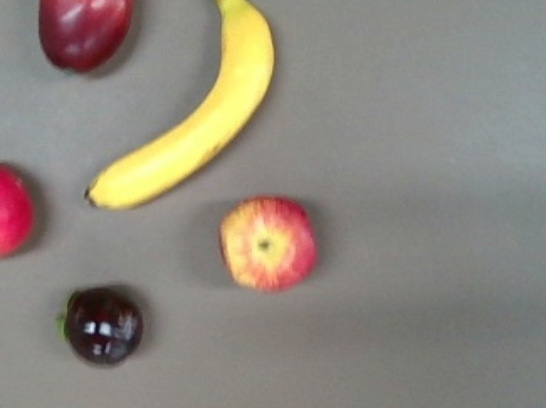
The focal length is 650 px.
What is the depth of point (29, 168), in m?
0.510
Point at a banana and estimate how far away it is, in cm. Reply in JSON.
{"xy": [145, 173], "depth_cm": 47.3}
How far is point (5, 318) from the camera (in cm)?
53.1
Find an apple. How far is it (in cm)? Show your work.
Position in the image: (267, 235)
Endpoints: (256, 197), (279, 288)
Span in the image = √((279 − 256)² + (288 − 197)²) = 94 px
Real span ≈ 6.6 cm
Depth = focal length × real span ÷ span in the image = 650 × 6.6 ÷ 94 = 45.6 cm
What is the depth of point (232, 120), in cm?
46.5
